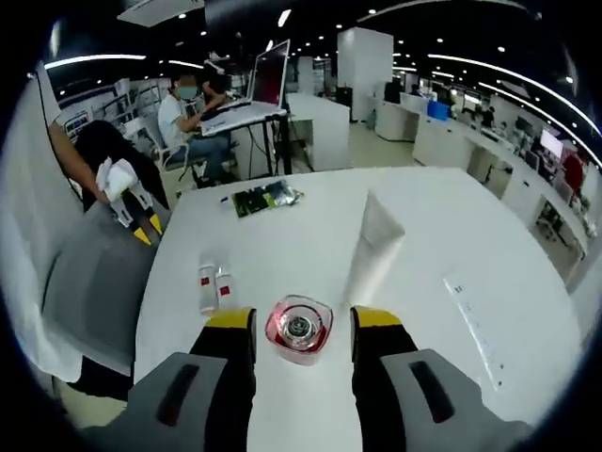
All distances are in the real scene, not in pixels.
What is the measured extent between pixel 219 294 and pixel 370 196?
0.799 ft

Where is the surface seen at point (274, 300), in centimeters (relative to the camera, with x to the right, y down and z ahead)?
(-4.4, 12.2, 29.0)

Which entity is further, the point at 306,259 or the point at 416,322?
the point at 306,259

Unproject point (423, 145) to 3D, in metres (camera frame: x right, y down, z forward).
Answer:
(1.712, -1.085, 2.293)

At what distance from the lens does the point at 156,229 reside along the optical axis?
351 millimetres

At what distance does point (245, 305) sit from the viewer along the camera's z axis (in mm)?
280

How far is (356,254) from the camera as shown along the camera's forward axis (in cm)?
20.9

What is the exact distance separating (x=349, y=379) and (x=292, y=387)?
0.075m

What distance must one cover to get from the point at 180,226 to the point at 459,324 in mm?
623

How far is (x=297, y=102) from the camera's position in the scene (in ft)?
6.886

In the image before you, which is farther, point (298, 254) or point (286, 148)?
point (286, 148)

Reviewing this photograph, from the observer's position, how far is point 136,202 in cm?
30.9

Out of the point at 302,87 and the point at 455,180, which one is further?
the point at 302,87

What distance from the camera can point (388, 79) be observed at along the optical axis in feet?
10.493

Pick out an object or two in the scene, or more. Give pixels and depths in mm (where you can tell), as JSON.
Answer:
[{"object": "person", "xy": [183, 118]}, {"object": "white tube", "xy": [372, 248], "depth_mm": 182}]

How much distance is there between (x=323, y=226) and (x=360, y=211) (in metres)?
0.108

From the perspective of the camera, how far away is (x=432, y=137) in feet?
6.859

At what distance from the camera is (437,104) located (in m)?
1.893
